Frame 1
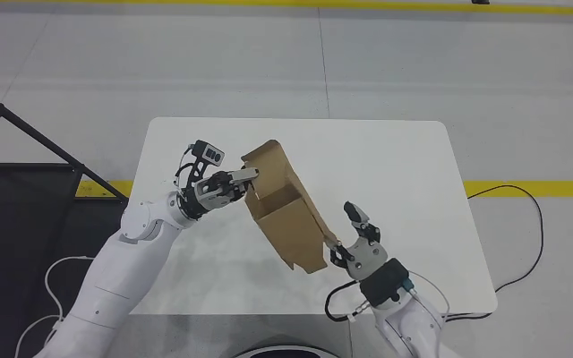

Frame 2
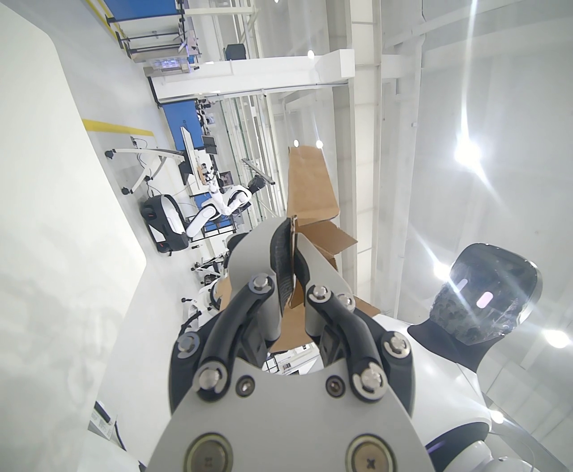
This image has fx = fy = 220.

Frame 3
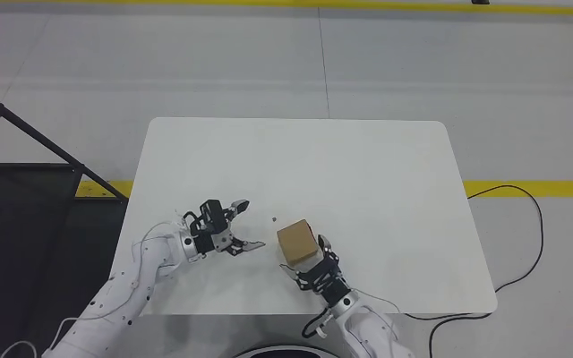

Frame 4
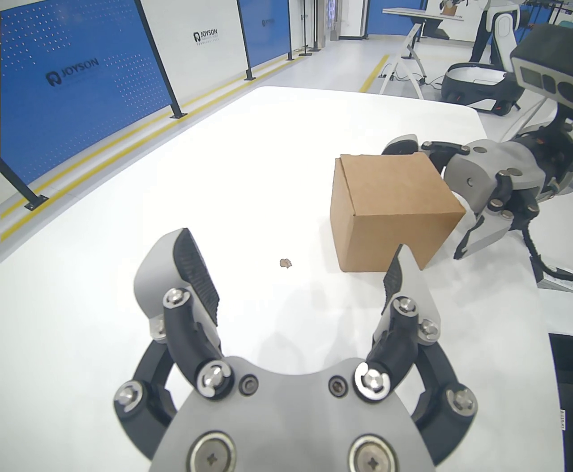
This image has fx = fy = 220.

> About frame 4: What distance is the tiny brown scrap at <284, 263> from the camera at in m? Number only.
0.22
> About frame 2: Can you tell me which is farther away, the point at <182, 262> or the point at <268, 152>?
point at <268, 152>
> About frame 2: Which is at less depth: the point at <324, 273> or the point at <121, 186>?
point at <324, 273>
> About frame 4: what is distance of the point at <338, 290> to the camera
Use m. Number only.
0.20
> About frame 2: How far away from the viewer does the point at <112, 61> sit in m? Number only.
2.87
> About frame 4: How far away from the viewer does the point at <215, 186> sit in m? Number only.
0.32
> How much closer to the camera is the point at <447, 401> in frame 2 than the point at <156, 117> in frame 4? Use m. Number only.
1.83
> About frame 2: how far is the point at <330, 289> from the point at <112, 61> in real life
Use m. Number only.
4.64
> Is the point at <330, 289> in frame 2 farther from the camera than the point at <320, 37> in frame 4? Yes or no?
No
